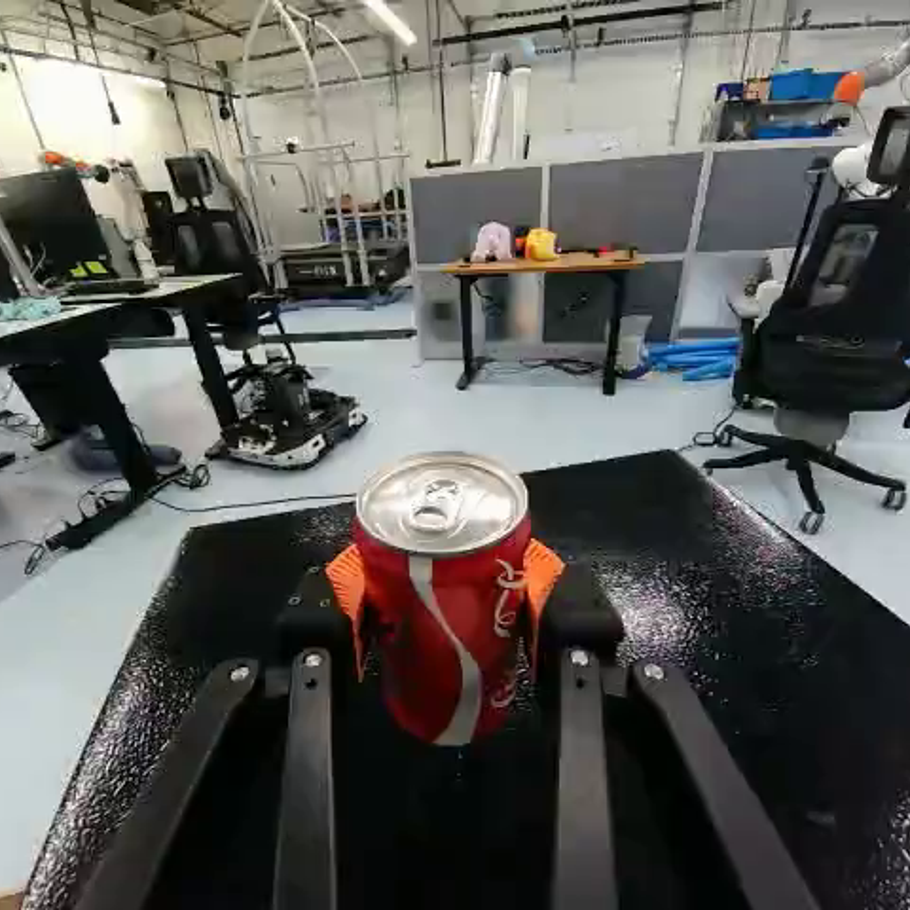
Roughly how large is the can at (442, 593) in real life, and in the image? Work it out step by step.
Real size ~ 11.4 cm
Edges: (442, 454), (442, 744)
Apparent size = 744 - 454 = 290 px
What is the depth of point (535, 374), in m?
2.978
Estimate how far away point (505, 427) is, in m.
2.354
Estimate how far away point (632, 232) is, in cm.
262.6
